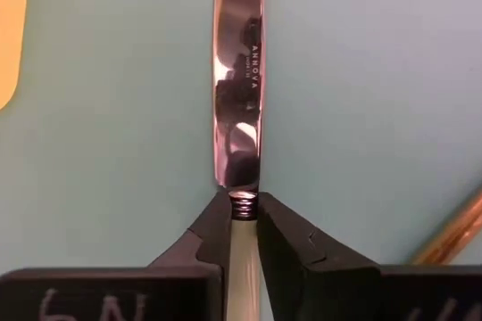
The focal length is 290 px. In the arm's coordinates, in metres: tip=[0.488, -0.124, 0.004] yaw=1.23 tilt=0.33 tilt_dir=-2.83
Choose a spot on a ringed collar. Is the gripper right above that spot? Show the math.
Ringed collar: pixel (245, 207)
Where the gripper would land: (249, 207)
Error right in the image ~ -0.002 m
Error up in the image ~ 0.002 m
Image right, in the arm's axes = (cos(yaw), sin(yaw)) = (cos(1.23), sin(1.23)) = (0.334, 0.942)
Image up, in the arm's axes = (-sin(yaw), cos(yaw)) = (-0.942, 0.334)
Move = error right * image right + error up * image up = -0.002 * (0.334, 0.942) + 0.002 * (-0.942, 0.334) = (-0.003, -0.001) m
Target = tip + move = (0.488, -0.124) + (-0.003, -0.001) = (0.485, -0.125) m
Distance to move = sqrt((-0.003)**2 + (-0.001)**2) = 0.003 m
Lined up (within 0.02 m)? 0.003 < 0.02, so yes
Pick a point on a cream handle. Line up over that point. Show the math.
Cream handle: pixel (244, 259)
Where the gripper would land: (249, 207)
Error right in the image ~ -0.002 m
Error up in the image ~ -0.019 m
Image right, in the arm's axes = (cos(yaw), sin(yaw)) = (cos(1.23), sin(1.23)) = (0.334, 0.942)
Image up, in the arm's axes = (-sin(yaw), cos(yaw)) = (-0.942, 0.334)
Move = error right * image right + error up * image up = -0.002 * (0.334, 0.942) + (-0.019) * (-0.942, 0.334) = (0.017, -0.008) m
Target = tip + move = (0.488, -0.124) + (0.017, -0.008) = (0.505, -0.132) m
Distance to move = sqrt(0.017**2 + (-0.008)**2) = 0.019 m
Lined up before moving (within 0.02 m)? 0.019 < 0.02, so yes
